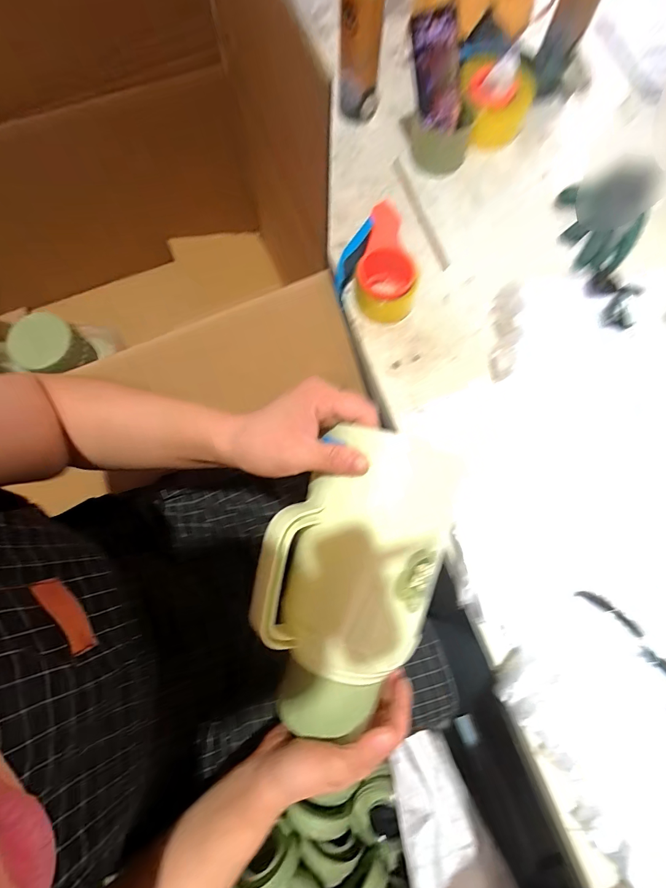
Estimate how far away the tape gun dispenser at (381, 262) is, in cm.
56.2
